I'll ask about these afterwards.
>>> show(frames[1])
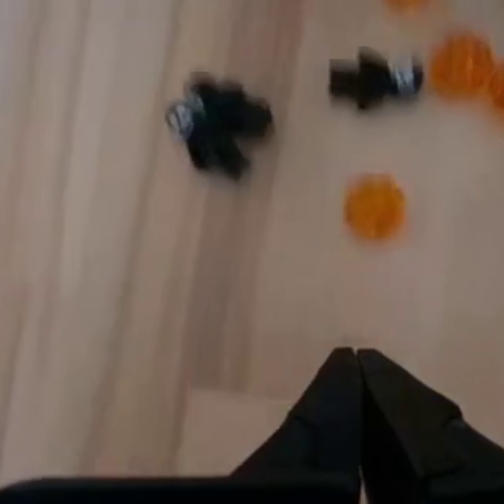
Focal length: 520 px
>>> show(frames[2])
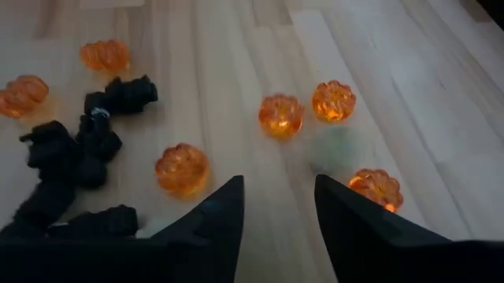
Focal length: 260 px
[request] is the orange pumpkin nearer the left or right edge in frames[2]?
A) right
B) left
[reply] B
